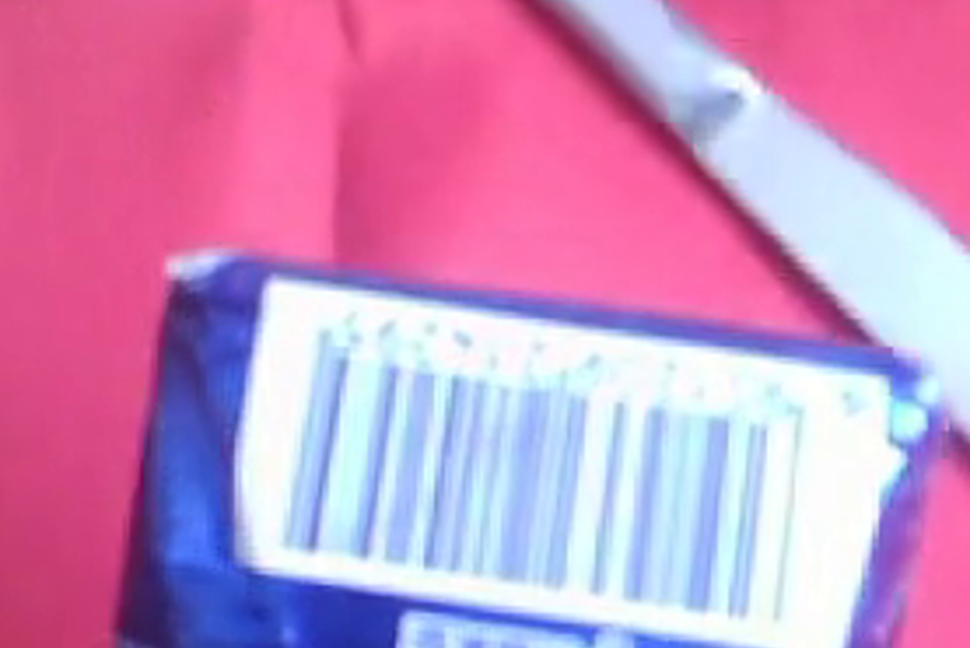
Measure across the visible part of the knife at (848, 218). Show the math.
True size ~ 1.4 cm
Endpoints: (799, 268), (888, 179)
Size in pixels = sqrt((888 - 799)**2 + (268 - 179)**2) = 126 px
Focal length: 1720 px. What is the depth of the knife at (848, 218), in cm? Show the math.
Distance from the camera = focal length * true size / size in pixels = 1720 * 1.4 / 126 = 19.1 cm
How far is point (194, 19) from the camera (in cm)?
22.2
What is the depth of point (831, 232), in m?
0.200
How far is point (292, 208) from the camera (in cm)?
21.5
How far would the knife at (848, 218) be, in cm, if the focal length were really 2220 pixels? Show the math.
Distance from the camera = focal length * true size / size in pixels = 2220 * 1.4 / 126 = 24.7 cm
